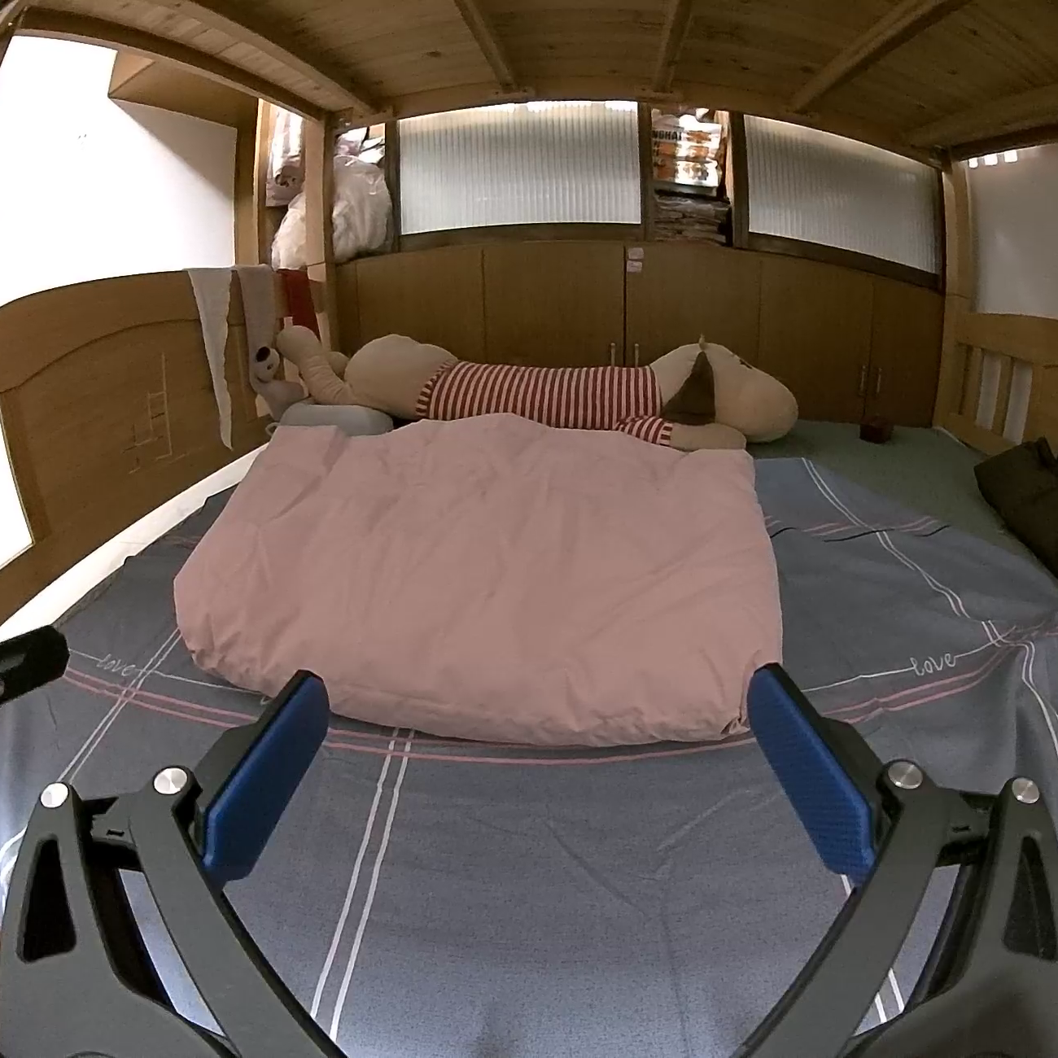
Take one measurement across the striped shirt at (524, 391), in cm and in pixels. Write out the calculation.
True size ~ 51.2 cm
Edges: (427, 381), (661, 406)
Size in the image = sqrt((661 - 427)**2 + (406 - 381)**2) = 235 px
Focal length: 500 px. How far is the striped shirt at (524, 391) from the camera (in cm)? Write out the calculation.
Depth = focal length * true size / size in the image = 500 * 51.2 / 235 = 108.9 cm
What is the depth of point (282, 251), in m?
1.19
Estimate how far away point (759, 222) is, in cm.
110.6
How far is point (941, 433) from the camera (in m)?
1.18
